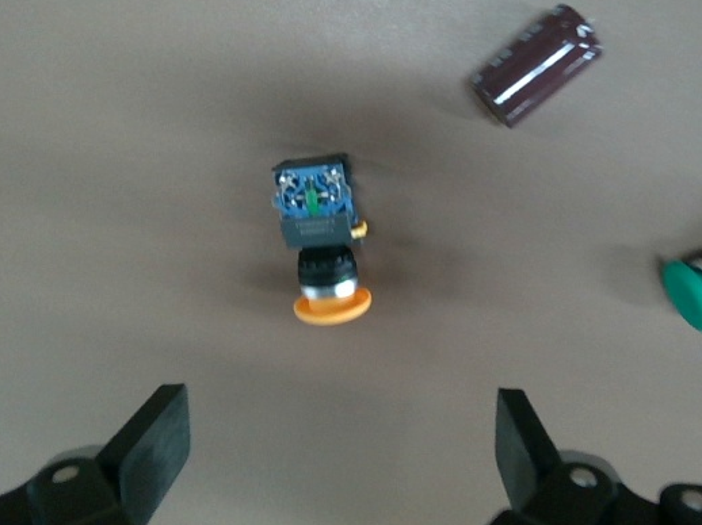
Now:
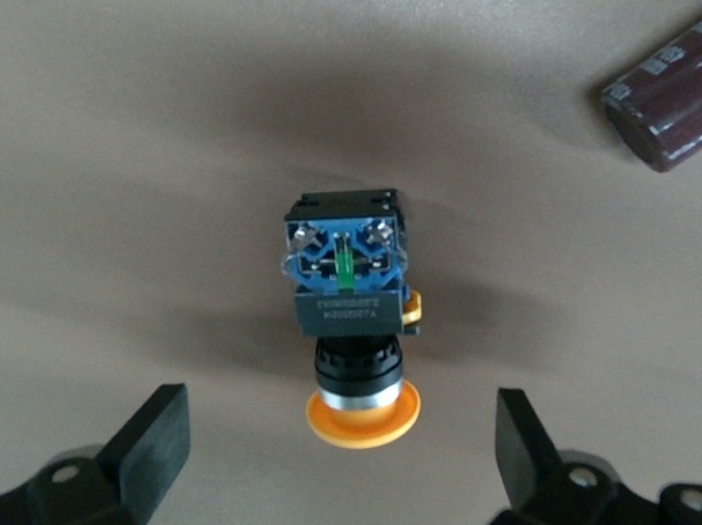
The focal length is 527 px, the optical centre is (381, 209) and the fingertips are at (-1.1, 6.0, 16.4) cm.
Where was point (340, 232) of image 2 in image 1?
[307, 176]
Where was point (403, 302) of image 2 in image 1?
[351, 222]
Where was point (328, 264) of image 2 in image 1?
[301, 199]
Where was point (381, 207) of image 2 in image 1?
[333, 160]
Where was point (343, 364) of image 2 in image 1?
[315, 266]
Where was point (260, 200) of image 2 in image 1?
[258, 169]
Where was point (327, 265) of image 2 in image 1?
[300, 200]
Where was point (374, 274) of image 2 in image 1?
[331, 203]
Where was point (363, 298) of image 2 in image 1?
[325, 219]
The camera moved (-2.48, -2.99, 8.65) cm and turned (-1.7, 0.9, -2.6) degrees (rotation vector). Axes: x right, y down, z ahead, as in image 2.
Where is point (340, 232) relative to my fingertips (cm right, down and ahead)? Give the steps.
Same point in image 1: (307, 176)
Lens distortion: small
Without the rotation = (307, 176) rotated by (1.7, -0.9, 2.6) degrees = (300, 157)
Disparity in y = 157 - 232 = -75 px
Pixels from centre = 157 - 209 = -52 px
Depth = (focal length · move down - pixels from centre · move ahead) / disparity = (527 · (-2.99) - (-52) · 8.65) / (-75) = (-1575.73 - (-449.8)) / (-75) = -1125.93 / (-75) = 15.0 cm
Right of the camera = (x - centre x) · depth / focal length = (340 - 381) · 15.0 / 527 = -1.2 cm
Down from the camera = (y - centre y) · depth / focal length = (232 - 209) · 15.0 / 527 = 0.7 cm
From the fingertips = (right, down, depth) - fingertips = (-1.2, 0.7, 15.0) - (-1.1, 6.0, 16.4) = (-0.1, -5.3, -1.4) cm
Between the fingers? no
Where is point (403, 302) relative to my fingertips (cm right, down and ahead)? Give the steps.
Same point in image 1: (351, 222)
Lens distortion: small
Without the rotation = (351, 222) rotated by (1.7, -0.9, 2.6) degrees = (342, 205)
Disparity in y = 205 - 302 = -97 px
Pixels from centre = 205 - 209 = -4 px
Depth = (focal length · move down - pixels from centre · move ahead) / disparity = (527 · (-2.99) - (-4) · 8.65) / (-97) = (-1575.73 - (-34.6)) / (-97) = -1541.13 / (-97) = 15.9 cm
Right of the camera = (x - centre x) · depth / focal length = (403 - 381) · 15.9 / 527 = 0.7 cm
Down from the camera = (y - centre y) · depth / focal length = (302 - 209) · 15.9 / 527 = 2.8 cm
From the fingertips = (right, down, depth) - fingertips = (0.7, 2.8, 15.9) - (-1.1, 6.0, 16.4) = (1.8, -3.2, -0.5) cm
Between the fingers? no
